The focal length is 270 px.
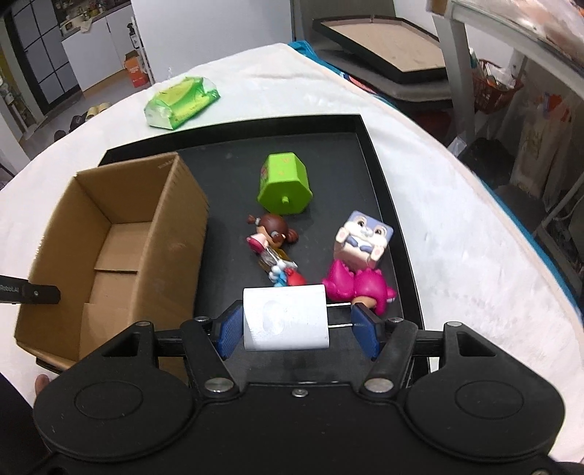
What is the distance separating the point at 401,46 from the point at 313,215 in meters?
0.689

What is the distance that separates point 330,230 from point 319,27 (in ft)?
2.146

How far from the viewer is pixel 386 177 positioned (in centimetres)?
32.7

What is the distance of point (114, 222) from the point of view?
0.296 metres

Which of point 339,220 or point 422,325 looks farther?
point 339,220

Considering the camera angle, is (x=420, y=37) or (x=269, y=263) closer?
(x=269, y=263)

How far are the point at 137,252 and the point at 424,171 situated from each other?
375 millimetres

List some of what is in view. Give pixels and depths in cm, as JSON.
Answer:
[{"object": "white plug block", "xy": [287, 318], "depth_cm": 12.6}, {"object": "black tray", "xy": [383, 182], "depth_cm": 28.8}]

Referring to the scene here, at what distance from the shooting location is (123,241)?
0.283 metres

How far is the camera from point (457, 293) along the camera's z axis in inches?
9.72

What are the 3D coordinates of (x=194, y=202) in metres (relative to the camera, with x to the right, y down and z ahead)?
(-0.099, -0.036, 0.241)

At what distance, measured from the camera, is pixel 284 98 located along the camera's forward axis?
18.04 inches

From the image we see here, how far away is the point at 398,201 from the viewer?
308mm

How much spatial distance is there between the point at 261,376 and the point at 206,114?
44.6 centimetres

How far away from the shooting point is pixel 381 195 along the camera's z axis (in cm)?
29.9

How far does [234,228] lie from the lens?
0.299m

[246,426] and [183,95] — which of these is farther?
[183,95]

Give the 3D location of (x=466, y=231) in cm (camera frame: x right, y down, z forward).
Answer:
(19.9, -1.2, 28.0)
